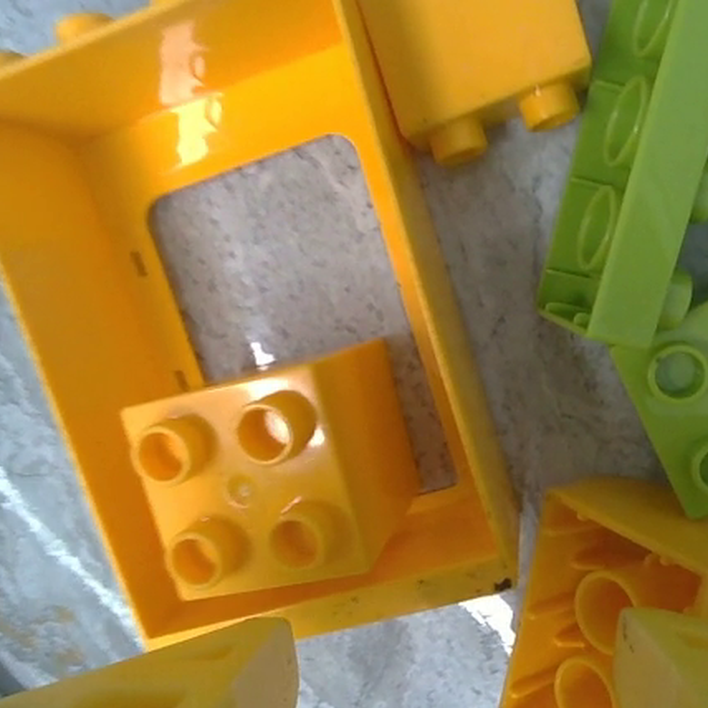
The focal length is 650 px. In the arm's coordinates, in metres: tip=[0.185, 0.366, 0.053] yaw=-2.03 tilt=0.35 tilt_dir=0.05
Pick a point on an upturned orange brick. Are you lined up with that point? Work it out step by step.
Upturned orange brick: pixel (621, 579)
Where the gripper would land: (462, 621)
Gap right in the picture ≈ 0.024 m
Gap up in the picture ≈ 0.005 m
Picture right, in the arm's axes = (cos(yaw), sin(yaw)) = (cos(-2.03), sin(-2.03)) = (-0.443, -0.896)
Picture up, in the arm's axes = (-sin(yaw), cos(yaw)) = (0.896, -0.443)
Move = gap right * picture right + gap up * picture up = 0.024 * (-0.443, -0.896) + 0.005 * (0.896, -0.443) = (-0.006, -0.024) m
Target = tip + move = (0.185, 0.366) + (-0.006, -0.024) = (0.179, 0.342) m
Length of the move = sqrt((-0.006)^2 + (-0.024)^2) = 0.025 m
Lined up (within 0.02 m)? 0.025 >= 0.02, so no
